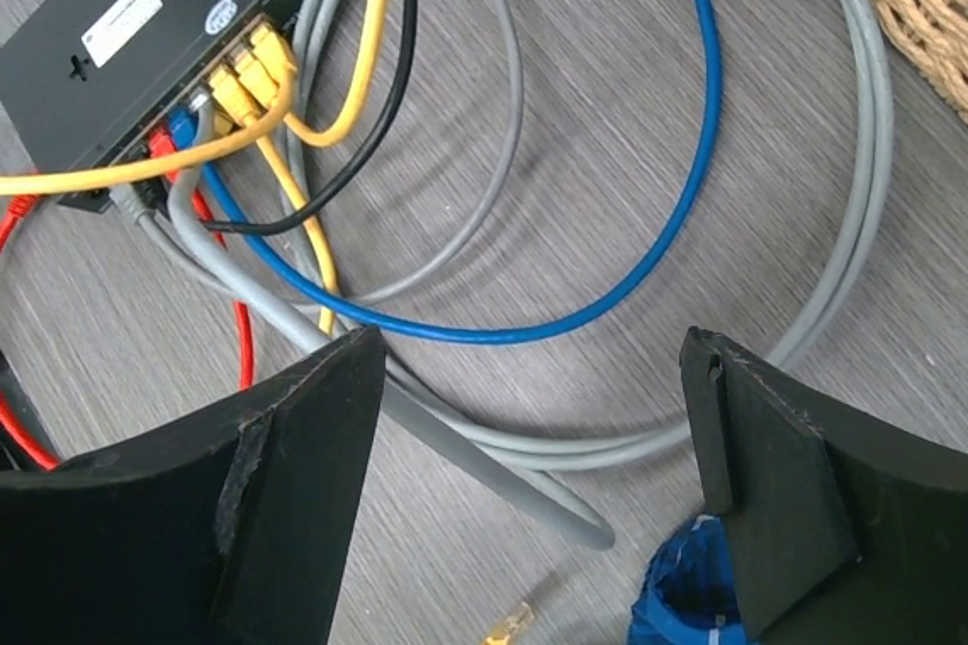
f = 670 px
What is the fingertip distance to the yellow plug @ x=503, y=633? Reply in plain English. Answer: The gap from the gripper tips to the yellow plug @ x=503, y=633 is around 18 cm.
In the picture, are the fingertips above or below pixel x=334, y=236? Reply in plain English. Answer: The fingertips appear below pixel x=334, y=236 in the picture.
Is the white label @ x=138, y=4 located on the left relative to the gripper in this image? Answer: Yes
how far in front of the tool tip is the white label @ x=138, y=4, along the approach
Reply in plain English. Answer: The white label @ x=138, y=4 lies ahead of the gripper tips, along the gripper axis, by 22 cm.
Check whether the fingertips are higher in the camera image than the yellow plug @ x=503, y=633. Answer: Yes.
